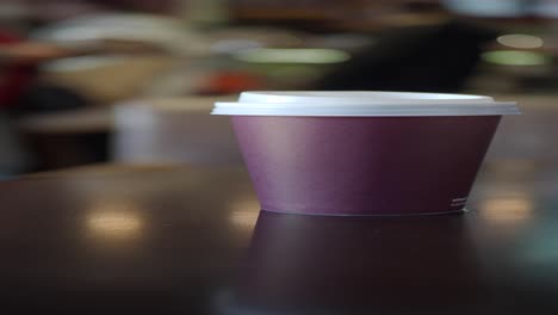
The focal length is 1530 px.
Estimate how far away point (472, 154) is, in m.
0.79
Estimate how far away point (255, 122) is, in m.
0.79
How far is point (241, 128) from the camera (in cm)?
79.5
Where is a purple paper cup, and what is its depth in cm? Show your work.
Pixel: (363, 149)
Opposite edges: (241, 149), (487, 149)
Span in the image = 487 − 241 = 246 px
Physical span ≈ 12.5 cm
Depth = focal length × physical span ÷ span in the image = 1530 × 12.5 ÷ 246 = 77.7 cm
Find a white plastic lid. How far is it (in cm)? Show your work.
Pixel: (364, 105)
Opposite edges: (216, 103), (516, 107)
Span in the image = √((516 − 216)² + (107 − 103)²) = 300 px
Physical span ≈ 15.1 cm
Depth = focal length × physical span ÷ span in the image = 1530 × 15.1 ÷ 300 = 77.0 cm
